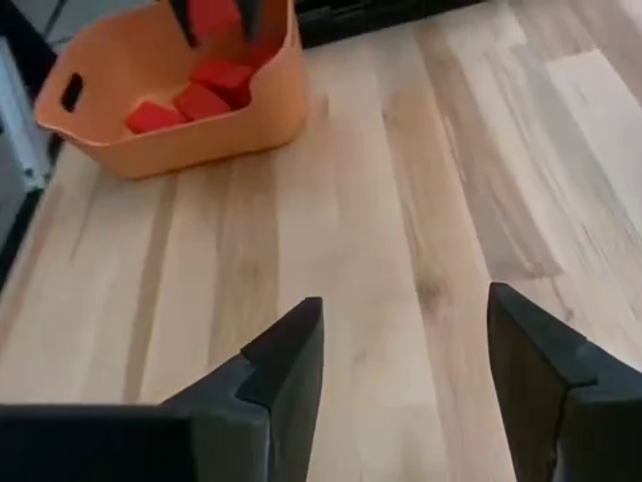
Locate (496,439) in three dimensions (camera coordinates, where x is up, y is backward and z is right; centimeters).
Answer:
(-9.6, -20.4, 8.5)

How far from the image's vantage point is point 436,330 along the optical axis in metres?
0.242

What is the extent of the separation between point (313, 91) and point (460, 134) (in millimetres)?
145

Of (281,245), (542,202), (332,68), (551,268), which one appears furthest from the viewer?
(332,68)

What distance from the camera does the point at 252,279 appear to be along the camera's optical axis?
11.70 inches

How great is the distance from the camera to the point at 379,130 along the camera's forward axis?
13.52 inches

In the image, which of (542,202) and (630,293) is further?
(542,202)

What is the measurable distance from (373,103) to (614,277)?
0.223m

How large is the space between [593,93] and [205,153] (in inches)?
11.80

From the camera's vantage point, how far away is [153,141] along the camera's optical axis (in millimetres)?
342

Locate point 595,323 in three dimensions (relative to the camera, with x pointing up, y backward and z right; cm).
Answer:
(-4.3, -22.0, 14.5)

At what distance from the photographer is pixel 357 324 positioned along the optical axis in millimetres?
258

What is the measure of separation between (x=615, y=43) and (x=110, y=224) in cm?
43.0

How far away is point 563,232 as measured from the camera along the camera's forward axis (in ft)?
0.828

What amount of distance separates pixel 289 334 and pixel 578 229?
0.231 metres

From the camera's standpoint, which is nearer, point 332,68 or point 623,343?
point 623,343

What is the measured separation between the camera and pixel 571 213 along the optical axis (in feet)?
0.844

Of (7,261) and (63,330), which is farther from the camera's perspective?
(7,261)

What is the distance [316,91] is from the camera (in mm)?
393

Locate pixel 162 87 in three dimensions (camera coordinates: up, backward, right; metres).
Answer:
(0.153, -0.440, -0.158)

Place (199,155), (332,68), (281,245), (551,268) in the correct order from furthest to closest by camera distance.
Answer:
(332,68)
(199,155)
(281,245)
(551,268)

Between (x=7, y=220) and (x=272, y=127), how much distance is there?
10.53 inches

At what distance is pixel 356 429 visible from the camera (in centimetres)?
22.5
